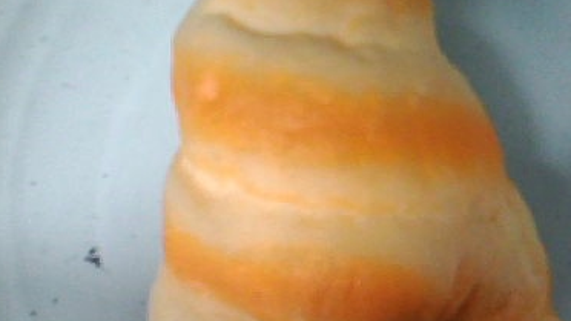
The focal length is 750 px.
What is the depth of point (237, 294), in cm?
10.8
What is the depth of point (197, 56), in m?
0.113
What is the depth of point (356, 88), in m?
0.110
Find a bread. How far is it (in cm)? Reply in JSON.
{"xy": [347, 217], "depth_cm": 10.5}
